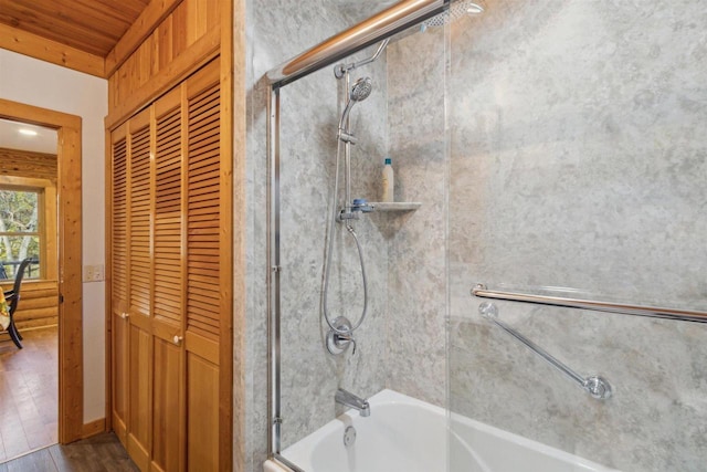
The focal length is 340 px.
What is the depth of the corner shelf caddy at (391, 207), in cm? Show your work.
Opposite edges: (368, 205), (421, 205)
Actual size ≈ 26.6 cm
Apparent size = 421 - 368 = 53 px
Distance from the camera = focal length · actual size / apparent size = 340 · 26.6 / 53 = 170.6 cm
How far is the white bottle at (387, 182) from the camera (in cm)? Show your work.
Opposite edges: (388, 157), (387, 202)
Actual size ≈ 24.8 cm
Apparent size = √((388 - 387)² + (202 - 157)²) = 45 px
Distance from the camera = focal length · actual size / apparent size = 340 · 24.8 / 45 = 187.4 cm
